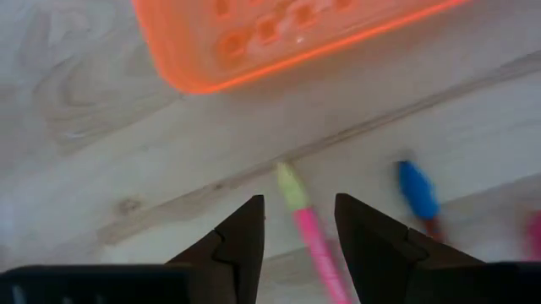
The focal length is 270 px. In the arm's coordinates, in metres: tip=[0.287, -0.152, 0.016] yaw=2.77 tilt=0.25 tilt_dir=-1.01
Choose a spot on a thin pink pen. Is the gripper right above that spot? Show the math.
Thin pink pen: pixel (312, 239)
Where the gripper would land: (304, 180)
Offset right in the image ~ 0.005 m
Offset up in the image ~ -0.031 m
Image right, in the arm's axes = (cos(yaw), sin(yaw)) = (cos(2.77), sin(2.77)) = (-0.932, 0.363)
Image up, in the arm's axes = (-sin(yaw), cos(yaw)) = (-0.363, -0.932)
Move = offset right * image right + offset up * image up = 0.005 * (-0.932, 0.363) + (-0.031) * (-0.363, -0.932) = (0.007, 0.031) m
Goal = tip + move = (0.287, -0.152) + (0.007, 0.031) = (0.294, -0.121) m
Length of the move = sqrt(0.007**2 + 0.031**2) = 0.032 m
Lined up (within 0.02 m)? 0.032 >= 0.02, so no
